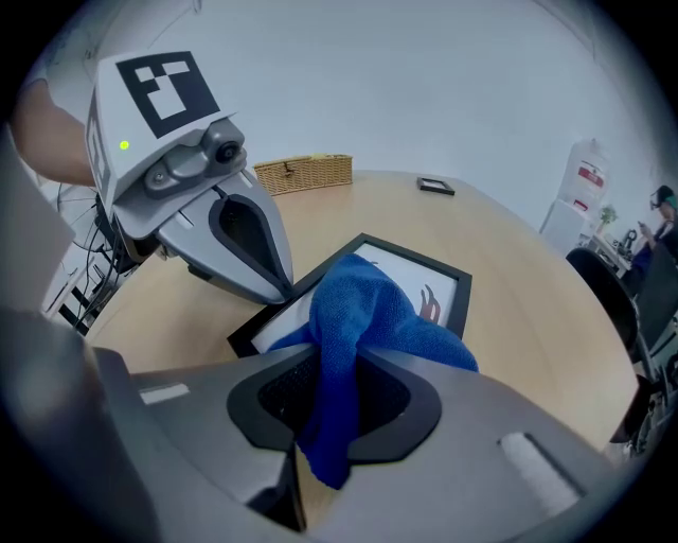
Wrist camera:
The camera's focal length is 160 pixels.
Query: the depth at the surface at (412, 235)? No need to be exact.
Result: 24 centimeters
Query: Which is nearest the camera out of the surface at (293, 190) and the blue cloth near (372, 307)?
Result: The blue cloth near (372, 307)
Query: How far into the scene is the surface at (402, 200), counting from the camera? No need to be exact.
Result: 37 centimeters
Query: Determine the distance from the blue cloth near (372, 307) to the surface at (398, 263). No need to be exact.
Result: 9 centimeters
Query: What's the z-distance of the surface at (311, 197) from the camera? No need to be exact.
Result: 41 centimeters
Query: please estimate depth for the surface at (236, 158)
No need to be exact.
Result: 9 centimeters
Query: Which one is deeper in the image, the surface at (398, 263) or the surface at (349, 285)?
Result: The surface at (398, 263)
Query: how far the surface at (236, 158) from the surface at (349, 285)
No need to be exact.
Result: 13 centimeters
